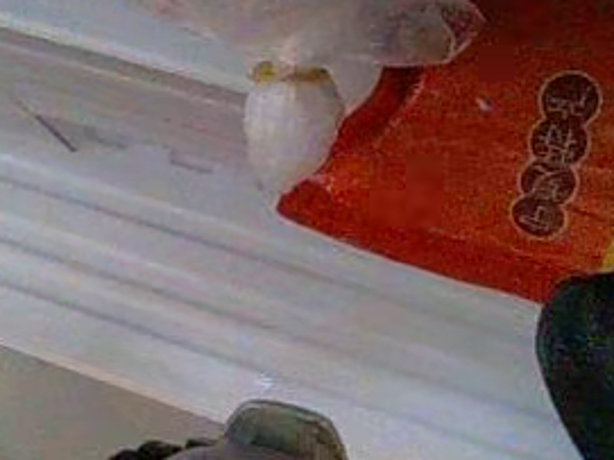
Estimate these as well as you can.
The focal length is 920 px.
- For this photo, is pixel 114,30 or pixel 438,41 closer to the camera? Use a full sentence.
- The nearer to the camera, of pixel 114,30 and pixel 438,41, is pixel 438,41.
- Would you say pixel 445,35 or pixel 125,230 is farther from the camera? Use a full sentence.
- For pixel 445,35 versus pixel 125,230, the deeper object is pixel 125,230.
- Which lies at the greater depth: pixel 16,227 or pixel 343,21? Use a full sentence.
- Comparing how far pixel 16,227 and pixel 343,21 are from the camera, the farther is pixel 16,227.
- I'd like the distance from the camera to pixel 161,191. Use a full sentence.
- From the viewpoint of this photo, pixel 161,191 is 18 in away.
